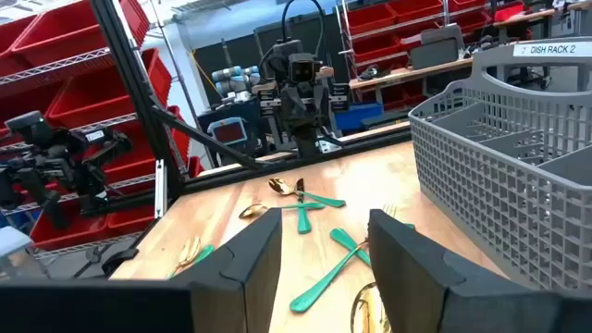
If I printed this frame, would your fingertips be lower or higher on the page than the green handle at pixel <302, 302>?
Higher.
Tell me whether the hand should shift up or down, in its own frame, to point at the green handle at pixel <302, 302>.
Down.
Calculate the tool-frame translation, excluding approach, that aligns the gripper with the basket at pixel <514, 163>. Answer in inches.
6.4 in right and 0.9 in down.
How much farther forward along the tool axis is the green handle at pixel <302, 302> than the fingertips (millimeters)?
Roughly 160 mm.
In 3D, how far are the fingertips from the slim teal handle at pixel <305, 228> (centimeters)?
Roughly 37.3 cm.
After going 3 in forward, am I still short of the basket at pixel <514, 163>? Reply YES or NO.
YES.
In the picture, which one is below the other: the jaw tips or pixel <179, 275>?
Pixel <179, 275>.
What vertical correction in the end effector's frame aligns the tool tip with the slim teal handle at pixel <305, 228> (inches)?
7.8 in down.
